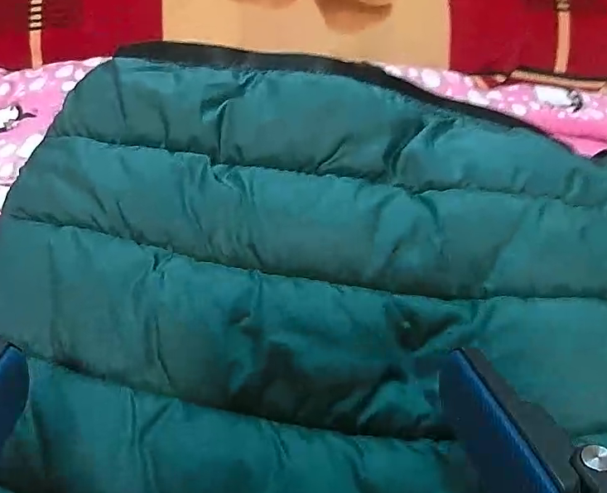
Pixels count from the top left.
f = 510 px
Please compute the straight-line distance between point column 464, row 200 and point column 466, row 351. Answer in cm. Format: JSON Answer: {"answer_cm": 6.3}
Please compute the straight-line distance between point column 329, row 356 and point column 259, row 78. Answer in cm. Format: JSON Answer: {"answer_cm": 10.6}
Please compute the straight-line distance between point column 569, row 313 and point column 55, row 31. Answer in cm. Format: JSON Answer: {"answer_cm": 48.5}
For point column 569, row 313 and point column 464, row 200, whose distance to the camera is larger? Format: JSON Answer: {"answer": "point column 464, row 200"}
